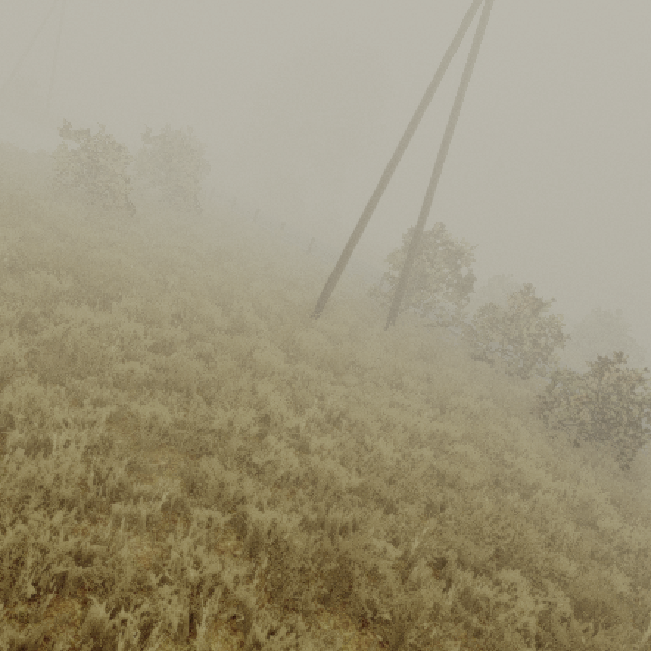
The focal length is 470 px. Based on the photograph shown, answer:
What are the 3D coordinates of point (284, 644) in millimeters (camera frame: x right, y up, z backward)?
(-282, -2200, -3266)

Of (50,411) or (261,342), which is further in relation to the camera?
(261,342)

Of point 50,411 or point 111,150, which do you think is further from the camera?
point 111,150

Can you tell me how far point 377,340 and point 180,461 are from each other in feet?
26.7

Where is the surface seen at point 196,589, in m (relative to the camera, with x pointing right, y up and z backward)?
(-1.03, -2.11, -3.76)

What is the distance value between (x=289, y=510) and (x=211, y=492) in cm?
100

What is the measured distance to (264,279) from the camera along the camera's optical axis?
48.5ft

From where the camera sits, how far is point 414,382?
10282mm

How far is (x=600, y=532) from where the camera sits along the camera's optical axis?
7.46 metres

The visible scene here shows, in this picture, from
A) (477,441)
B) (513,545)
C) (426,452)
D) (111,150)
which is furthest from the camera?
(111,150)

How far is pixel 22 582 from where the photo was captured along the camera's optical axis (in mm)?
3336

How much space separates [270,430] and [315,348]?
3382 mm

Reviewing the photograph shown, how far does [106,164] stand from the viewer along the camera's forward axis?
1408 cm

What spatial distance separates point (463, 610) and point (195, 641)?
2.80 meters

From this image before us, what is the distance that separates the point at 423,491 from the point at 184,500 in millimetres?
3007

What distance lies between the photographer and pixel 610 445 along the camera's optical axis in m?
10.8

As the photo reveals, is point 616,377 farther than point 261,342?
Yes

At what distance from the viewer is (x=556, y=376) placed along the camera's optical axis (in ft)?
39.1

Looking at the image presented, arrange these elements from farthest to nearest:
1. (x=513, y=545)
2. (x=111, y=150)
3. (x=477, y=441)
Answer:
1. (x=111, y=150)
2. (x=477, y=441)
3. (x=513, y=545)

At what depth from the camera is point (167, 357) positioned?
313 inches

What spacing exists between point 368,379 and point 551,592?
541cm

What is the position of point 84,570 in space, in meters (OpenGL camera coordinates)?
(-1.84, -1.87, -3.56)
